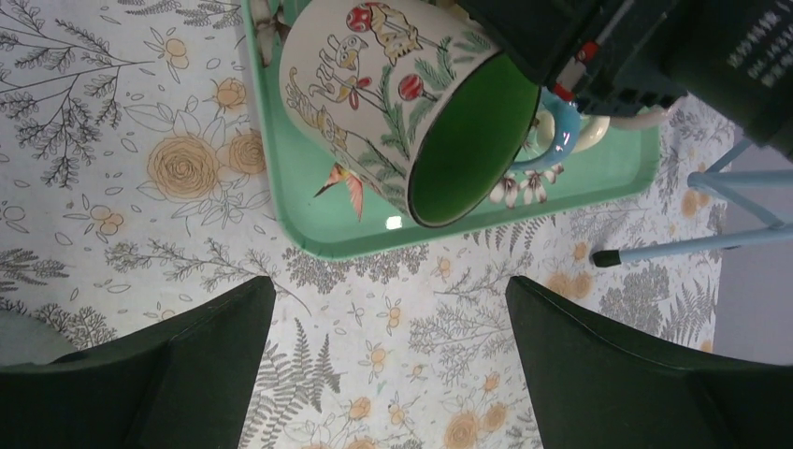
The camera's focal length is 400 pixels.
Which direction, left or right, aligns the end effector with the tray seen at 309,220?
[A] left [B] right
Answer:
[A] left
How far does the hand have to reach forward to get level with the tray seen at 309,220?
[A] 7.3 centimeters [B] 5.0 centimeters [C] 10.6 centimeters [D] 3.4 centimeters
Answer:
[C] 10.6 centimeters
